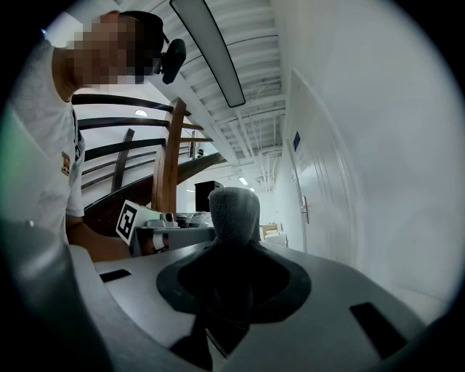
To pick up the cloth @ (234, 212), how wide is it across? I'd estimate 4.4 centimeters.
How far away from the viewer does the cloth @ (234, 212) sit? Estimated at 8.9 centimeters.
